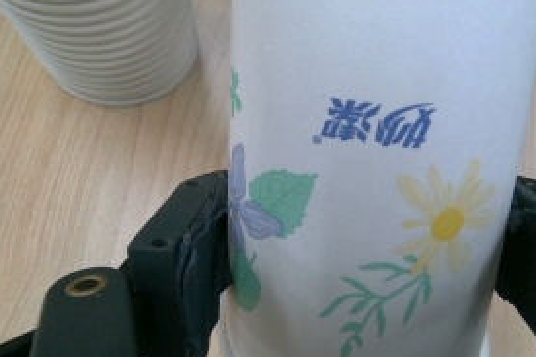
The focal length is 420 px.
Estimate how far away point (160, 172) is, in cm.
19.4
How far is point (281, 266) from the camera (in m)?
0.076
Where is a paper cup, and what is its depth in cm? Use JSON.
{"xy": [386, 49], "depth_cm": 6.0}
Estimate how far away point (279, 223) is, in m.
0.074
